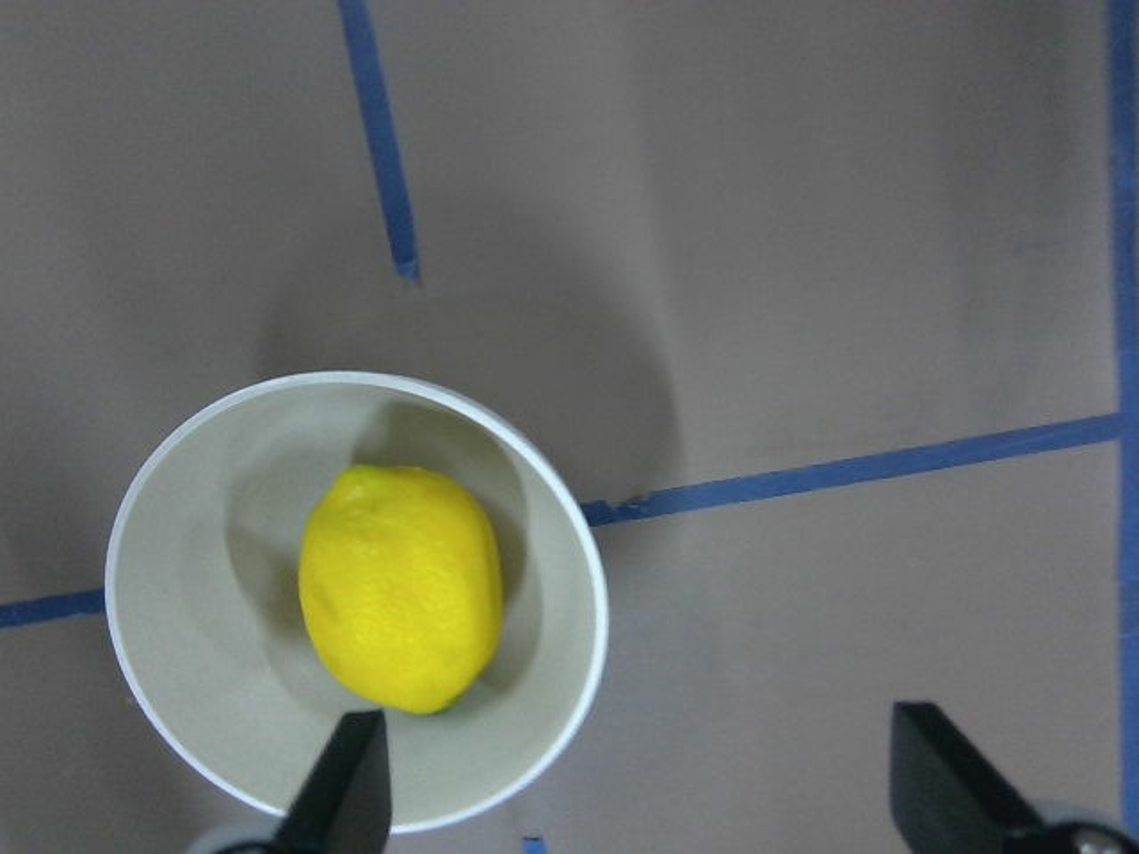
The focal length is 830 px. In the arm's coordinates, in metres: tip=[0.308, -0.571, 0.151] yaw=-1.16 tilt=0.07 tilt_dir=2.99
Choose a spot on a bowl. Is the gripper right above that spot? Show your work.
Bowl: at (223, 671)
Where the gripper would land: (620, 511)
Error right in the image: about -0.136 m
Error up in the image: about -0.042 m
Image right, in the arm's axes = (cos(yaw), sin(yaw)) = (cos(-1.16), sin(-1.16)) = (0.399, -0.917)
Image up, in the arm's axes = (-sin(yaw), cos(yaw)) = (0.917, 0.399)
Move = error right * image right + error up * image up = -0.136 * (0.399, -0.917) + (-0.042) * (0.917, 0.399) = (-0.093, 0.108) m
New position = tip + move = (0.308, -0.571) + (-0.093, 0.108) = (0.215, -0.463) m
Distance to move = sqrt((-0.093)^2 + 0.108^2) = 0.143 m
Lined up (within 0.02 m)? 0.143 >= 0.02, so no
